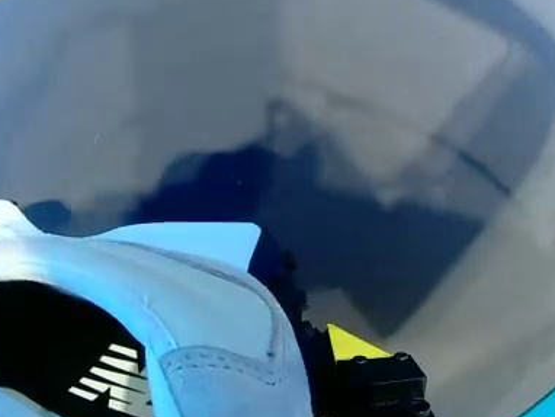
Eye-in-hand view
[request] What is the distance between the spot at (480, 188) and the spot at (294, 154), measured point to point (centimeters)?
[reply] Around 17.2 cm.
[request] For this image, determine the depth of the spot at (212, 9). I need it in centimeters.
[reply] Around 20.8 cm.
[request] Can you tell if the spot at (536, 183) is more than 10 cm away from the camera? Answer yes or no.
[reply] Yes.
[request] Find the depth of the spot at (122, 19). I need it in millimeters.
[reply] Around 199 mm.
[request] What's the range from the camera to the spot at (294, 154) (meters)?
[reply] Around 0.216 m.
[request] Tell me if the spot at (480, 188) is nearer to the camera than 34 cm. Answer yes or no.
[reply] Yes.
